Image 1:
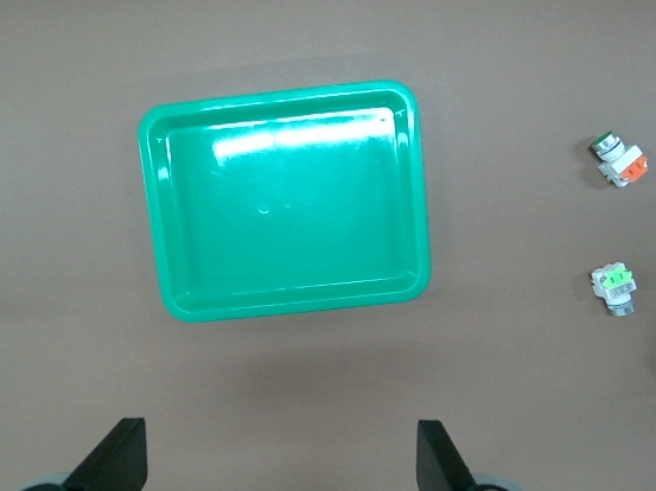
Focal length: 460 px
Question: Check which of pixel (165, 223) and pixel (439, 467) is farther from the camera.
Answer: Pixel (165, 223) is deeper.

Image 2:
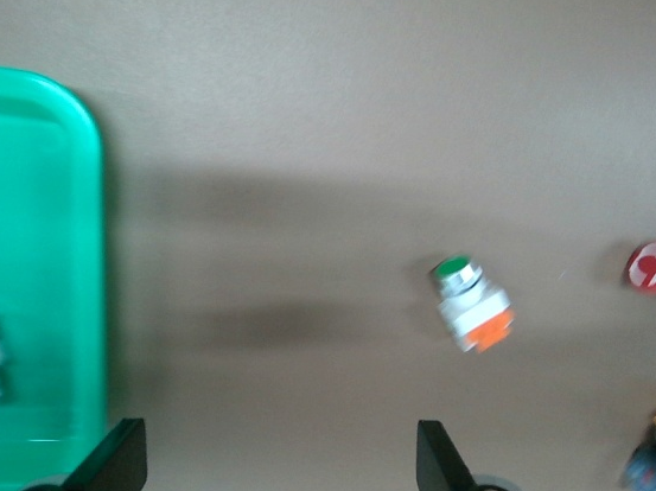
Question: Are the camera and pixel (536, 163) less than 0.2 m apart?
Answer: Nope.

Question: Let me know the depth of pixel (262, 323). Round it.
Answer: 0.32 m, roughly.

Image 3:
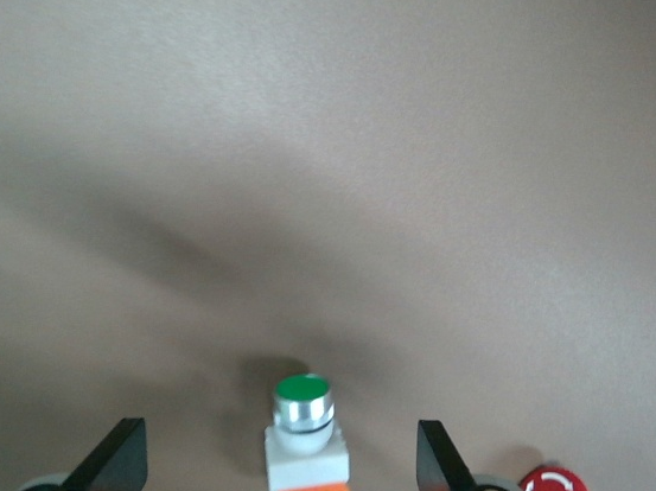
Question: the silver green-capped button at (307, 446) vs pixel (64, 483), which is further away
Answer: The silver green-capped button at (307, 446) is further away.

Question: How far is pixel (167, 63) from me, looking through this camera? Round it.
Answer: Maybe 0.18 m.

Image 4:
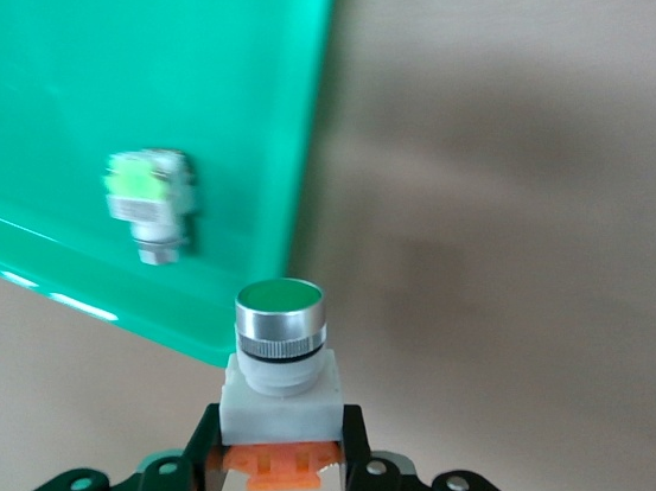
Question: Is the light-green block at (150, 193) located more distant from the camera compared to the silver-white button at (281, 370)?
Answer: Yep.

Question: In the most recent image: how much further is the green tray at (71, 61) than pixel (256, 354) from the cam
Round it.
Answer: It's 0.12 m farther away.

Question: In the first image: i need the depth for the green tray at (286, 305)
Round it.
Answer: Close to 0.56 m.

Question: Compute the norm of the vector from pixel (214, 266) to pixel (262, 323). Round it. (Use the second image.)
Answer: Straight line: 0.05 m.

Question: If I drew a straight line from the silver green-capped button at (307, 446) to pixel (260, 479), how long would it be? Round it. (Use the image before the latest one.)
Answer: Roughly 0.05 m.

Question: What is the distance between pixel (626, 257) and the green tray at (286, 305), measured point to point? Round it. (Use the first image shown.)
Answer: Best guess: 0.44 m.

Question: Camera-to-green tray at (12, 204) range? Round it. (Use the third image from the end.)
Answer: 0.27 m, roughly.

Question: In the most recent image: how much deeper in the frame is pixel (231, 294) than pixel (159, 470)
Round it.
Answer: 0.17 m.

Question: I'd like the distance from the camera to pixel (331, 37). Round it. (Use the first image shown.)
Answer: 0.56 m.

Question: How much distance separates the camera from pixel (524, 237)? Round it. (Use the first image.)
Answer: 0.59 m, roughly.

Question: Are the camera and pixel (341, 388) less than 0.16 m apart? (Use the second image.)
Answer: Nope.

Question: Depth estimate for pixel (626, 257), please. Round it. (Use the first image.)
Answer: Pixel (626, 257) sits about 0.60 m away.

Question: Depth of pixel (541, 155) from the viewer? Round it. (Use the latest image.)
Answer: Roughly 0.20 m from the viewpoint.

